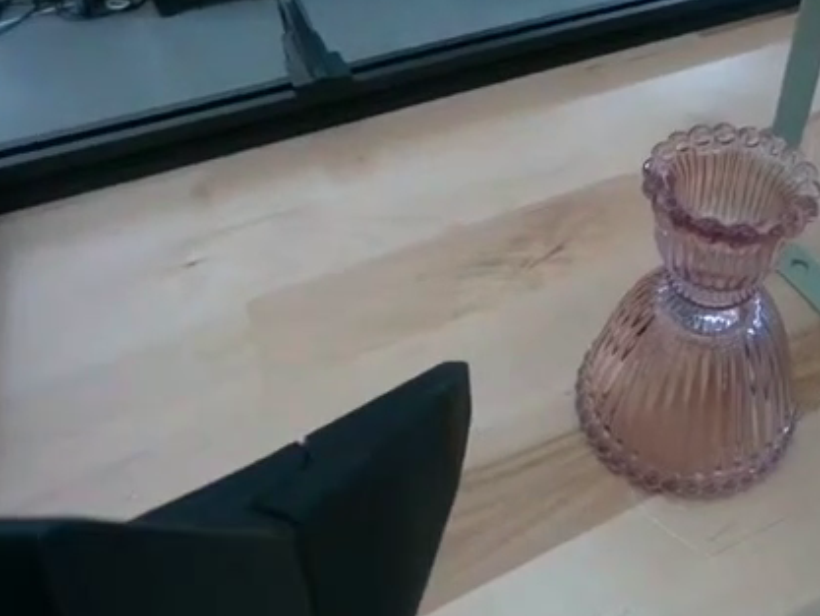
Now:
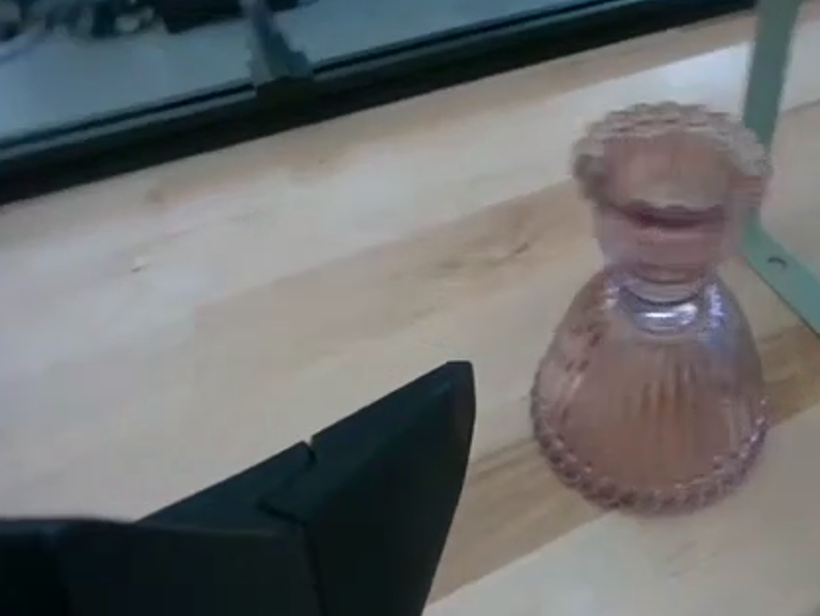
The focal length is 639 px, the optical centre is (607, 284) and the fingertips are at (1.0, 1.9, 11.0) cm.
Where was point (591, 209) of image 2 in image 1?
[658, 223]
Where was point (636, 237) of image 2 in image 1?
[699, 250]
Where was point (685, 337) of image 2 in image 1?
[727, 338]
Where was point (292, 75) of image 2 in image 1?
[330, 76]
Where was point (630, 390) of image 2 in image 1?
[675, 385]
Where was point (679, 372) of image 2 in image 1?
[721, 370]
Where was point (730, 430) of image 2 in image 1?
[765, 422]
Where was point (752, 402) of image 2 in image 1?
[784, 397]
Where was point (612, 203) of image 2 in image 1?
[685, 220]
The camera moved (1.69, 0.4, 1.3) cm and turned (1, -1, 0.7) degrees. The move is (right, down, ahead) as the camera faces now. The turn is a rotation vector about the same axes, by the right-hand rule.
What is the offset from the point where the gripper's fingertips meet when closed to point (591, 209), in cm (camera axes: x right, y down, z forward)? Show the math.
Match in image 1: (658, 223)
Lens distortion: small
Without the rotation = (658, 223) rotated by (-1, 1, -0.7) degrees = (668, 233)
Disparity in x = 668 - 591 = 77 px
Pixels from centre = 668 - 607 = 61 px
Depth = (focal length · move right - pixels from centre · move ahead) / disparity = (639 · 1.69 - 61 · 1.3) / 77 = (1079.91 - 79.3) / 77 = 1000.61 / 77 = 13.0 cm
Right of the camera = (x - centre x) · depth / focal length = (591 - 607) · 13.0 / 639 = -0.3 cm
Down from the camera = (y - centre y) · depth / focal length = (209 - 284) · 13.0 / 639 = -1.5 cm
Offset = (right, down, depth) - fingertips = (-0.3, -1.5, 13.0) - (1.0, 1.9, 11.0) = (-1.3, -3.4, 2.0) cm
Is that point where the fingertips would close? no
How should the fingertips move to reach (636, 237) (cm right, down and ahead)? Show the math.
Match in image 1: (699, 250)
Lens distortion: small
Without the rotation = (699, 250) rotated by (-1, 1, -0.7) degrees = (710, 260)
Disparity in x = 710 - 636 = 74 px
Pixels from centre = 710 - 607 = 103 px
Depth = (focal length · move right - pixels from centre · move ahead) / disparity = (639 · 1.69 - 103 · 1.3) / 74 = (1079.91 - 133.9) / 74 = 946.01 / 74 = 12.8 cm
Right of the camera = (x - centre x) · depth / focal length = (636 - 607) · 12.8 / 639 = 0.6 cm
Down from the camera = (y - centre y) · depth / focal length = (237 - 284) · 12.8 / 639 = -0.9 cm
Offset = (right, down, depth) - fingertips = (0.6, -0.9, 12.8) - (1.0, 1.9, 11.0) = (-0.4, -2.8, 1.8) cm
Is that point where the fingertips would close? no
